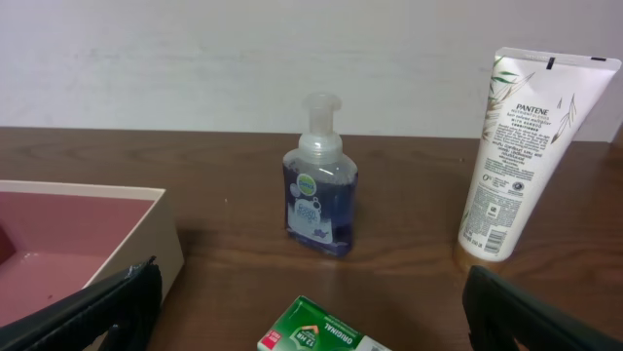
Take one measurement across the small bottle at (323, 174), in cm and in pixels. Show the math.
Real span: about 7.5 cm
Endpoints: (283, 174), (357, 174)
Span in pixels = 357 - 283 = 74 px
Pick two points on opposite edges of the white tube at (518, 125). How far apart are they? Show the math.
Real span: about 17.2 cm
Endpoints: (459, 228), (561, 54)
Span in pixels = sqrt((561 - 459)^2 + (228 - 54)^2) = 202 px
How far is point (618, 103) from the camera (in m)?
0.571
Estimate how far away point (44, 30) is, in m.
0.543
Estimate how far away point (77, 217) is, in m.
0.305
